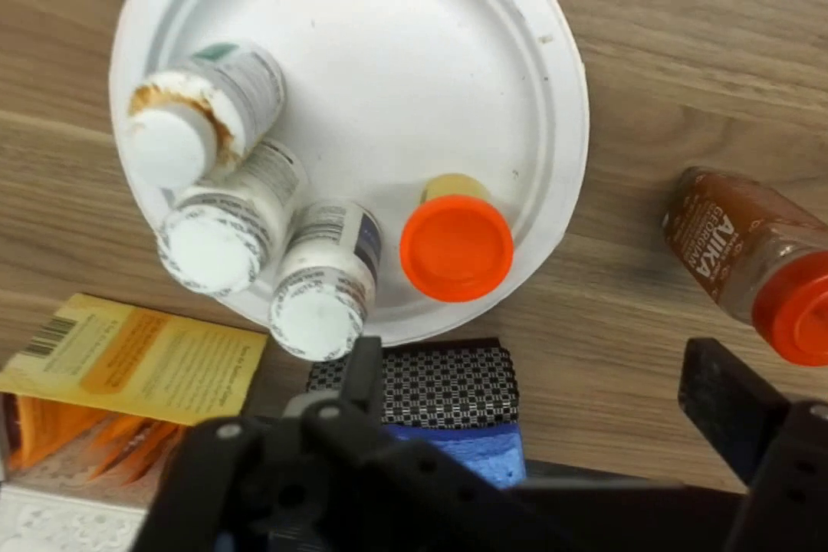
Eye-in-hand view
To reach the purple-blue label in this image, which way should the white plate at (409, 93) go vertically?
Down
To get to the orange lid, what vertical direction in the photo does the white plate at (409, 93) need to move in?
Down
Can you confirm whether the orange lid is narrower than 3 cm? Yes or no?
No
